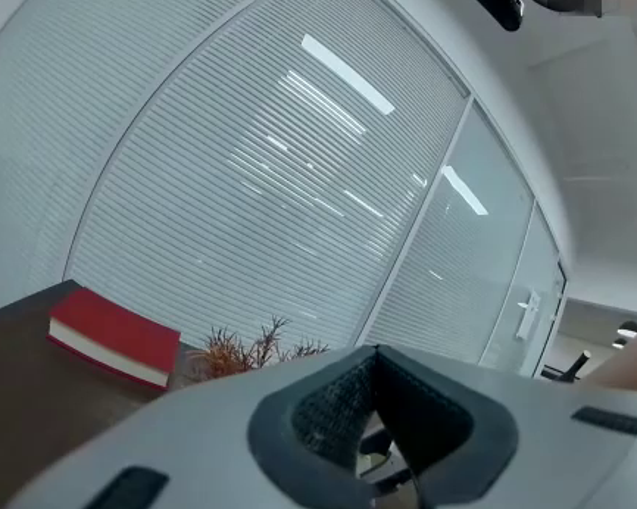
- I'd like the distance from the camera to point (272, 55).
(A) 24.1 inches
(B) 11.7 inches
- (A)
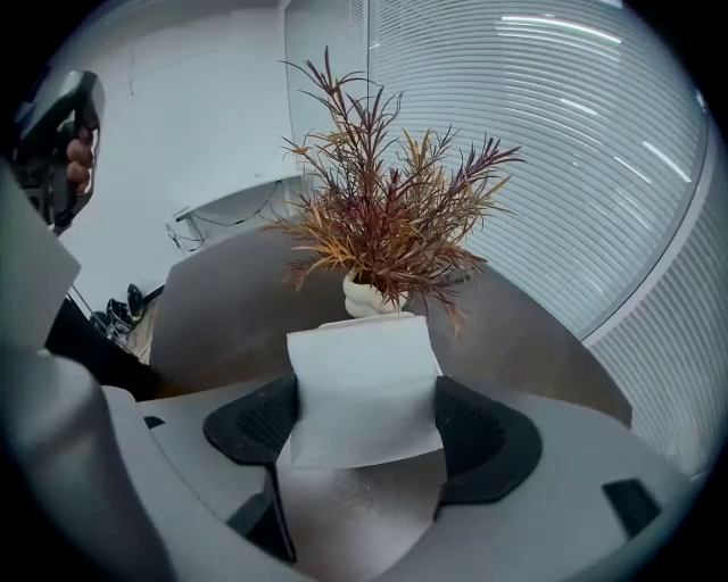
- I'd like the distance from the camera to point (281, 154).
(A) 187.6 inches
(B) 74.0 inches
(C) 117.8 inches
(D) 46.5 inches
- (D)
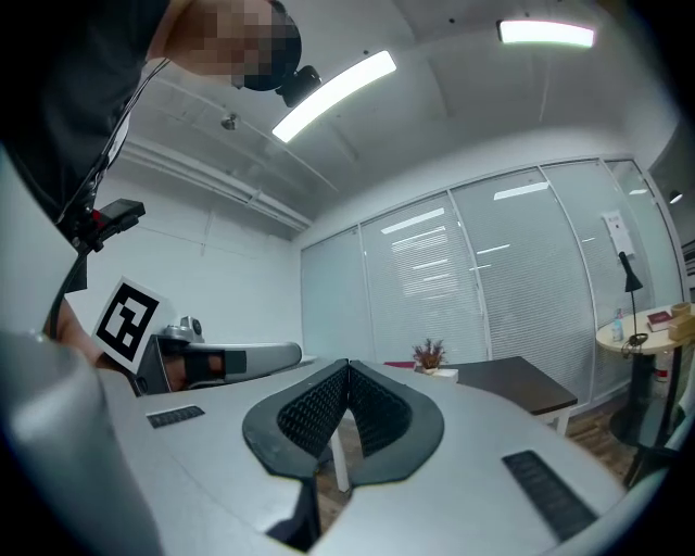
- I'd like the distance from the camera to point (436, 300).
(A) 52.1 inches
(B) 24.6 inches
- (A)
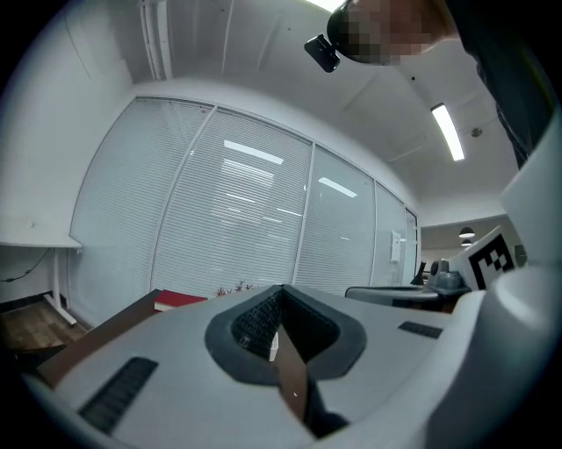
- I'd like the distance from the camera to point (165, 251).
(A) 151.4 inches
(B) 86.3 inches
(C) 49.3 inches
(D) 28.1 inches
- (D)
